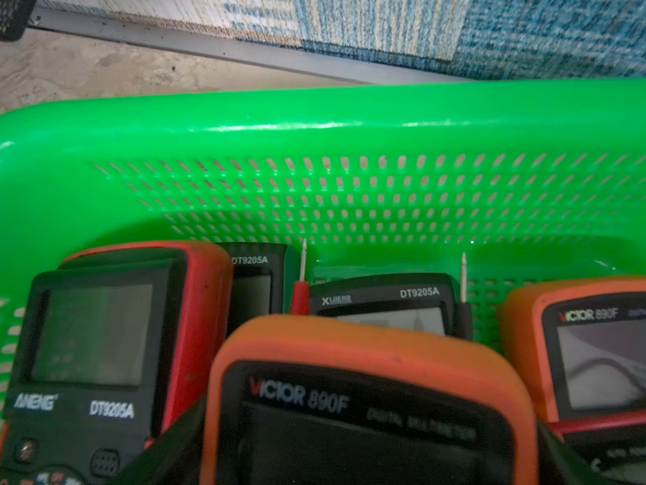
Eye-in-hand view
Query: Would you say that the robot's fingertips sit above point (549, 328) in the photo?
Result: no
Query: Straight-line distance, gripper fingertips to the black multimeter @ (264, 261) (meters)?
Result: 0.075
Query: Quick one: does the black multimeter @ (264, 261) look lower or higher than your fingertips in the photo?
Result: higher
